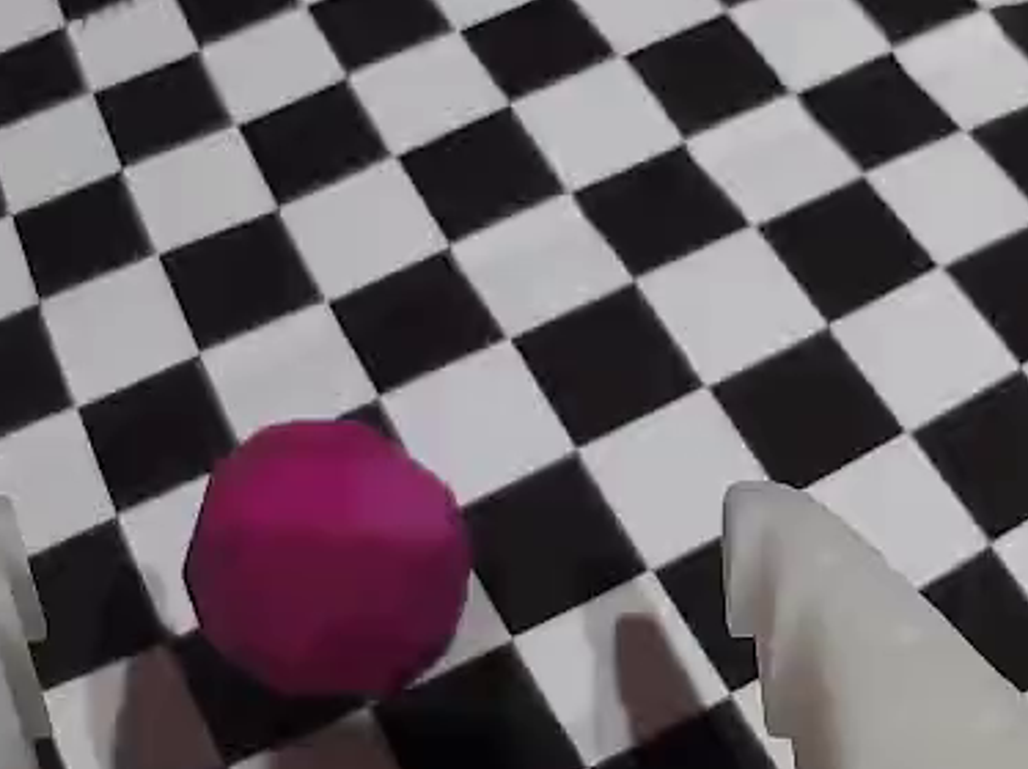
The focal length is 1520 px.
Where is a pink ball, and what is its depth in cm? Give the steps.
Position in the image: (328, 564)
Opposite edges: (188, 558), (468, 558)
Size in the image = 468 − 188 = 280 px
True size ≈ 3.3 cm
Distance from the camera = focal length × true size / size in the image = 1520 × 3.3 / 280 = 17.9 cm
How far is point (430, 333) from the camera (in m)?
0.215
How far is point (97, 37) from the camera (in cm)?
25.5
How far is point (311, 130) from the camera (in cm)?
24.0
